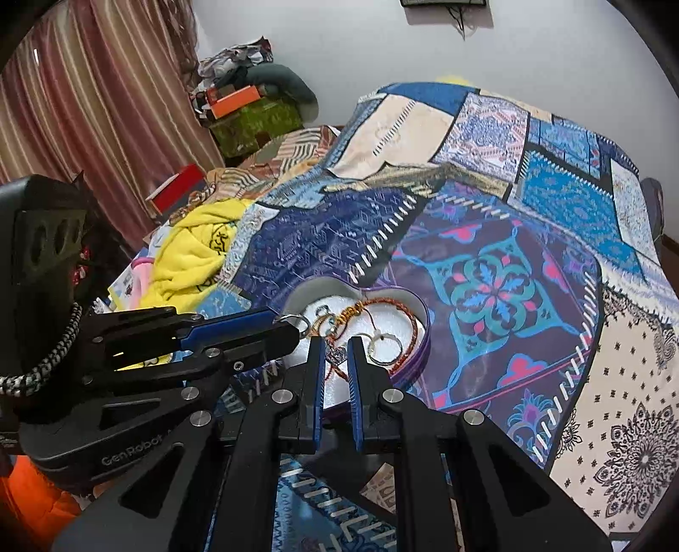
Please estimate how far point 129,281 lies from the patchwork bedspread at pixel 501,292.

98.4 cm

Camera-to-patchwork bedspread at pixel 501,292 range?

16.7 cm

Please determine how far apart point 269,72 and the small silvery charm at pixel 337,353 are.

158.6 cm

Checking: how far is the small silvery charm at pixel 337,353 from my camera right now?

15.9 cm

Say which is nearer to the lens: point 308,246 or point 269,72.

Point 308,246

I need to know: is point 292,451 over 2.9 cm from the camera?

Yes

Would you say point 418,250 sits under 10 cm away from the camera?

No

